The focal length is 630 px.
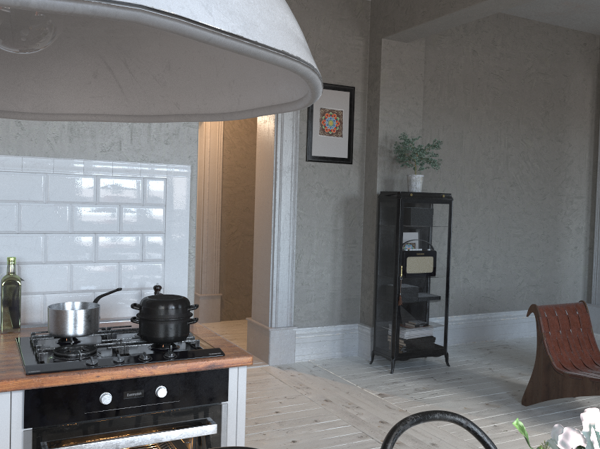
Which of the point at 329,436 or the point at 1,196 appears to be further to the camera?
the point at 329,436

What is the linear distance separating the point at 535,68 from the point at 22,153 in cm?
548

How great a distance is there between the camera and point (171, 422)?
6.60 ft

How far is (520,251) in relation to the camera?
21.2ft

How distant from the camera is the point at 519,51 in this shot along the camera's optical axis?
6.33 metres

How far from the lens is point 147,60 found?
538mm

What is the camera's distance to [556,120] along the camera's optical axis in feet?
21.7

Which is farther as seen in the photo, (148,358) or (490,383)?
(490,383)

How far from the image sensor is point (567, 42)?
6644 millimetres

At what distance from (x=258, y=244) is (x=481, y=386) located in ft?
7.02

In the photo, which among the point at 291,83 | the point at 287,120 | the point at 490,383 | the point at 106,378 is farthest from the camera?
the point at 287,120

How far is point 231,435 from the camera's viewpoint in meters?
2.12

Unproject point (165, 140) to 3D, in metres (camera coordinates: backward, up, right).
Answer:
(-2.72, 0.36, -0.58)

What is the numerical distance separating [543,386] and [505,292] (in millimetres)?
2323

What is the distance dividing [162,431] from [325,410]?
2259mm

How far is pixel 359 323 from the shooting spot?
553cm

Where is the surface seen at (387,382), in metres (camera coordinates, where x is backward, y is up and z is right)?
(-4.78, -1.21, 0.67)

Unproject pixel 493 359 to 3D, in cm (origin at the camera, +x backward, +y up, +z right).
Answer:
(-557, -120, 173)

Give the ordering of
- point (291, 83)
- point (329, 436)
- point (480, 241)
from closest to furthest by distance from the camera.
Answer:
point (291, 83)
point (329, 436)
point (480, 241)

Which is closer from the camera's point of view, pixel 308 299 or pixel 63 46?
pixel 63 46

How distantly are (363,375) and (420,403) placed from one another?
73cm

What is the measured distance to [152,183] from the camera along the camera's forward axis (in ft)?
8.73

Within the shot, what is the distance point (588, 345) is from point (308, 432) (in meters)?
2.08
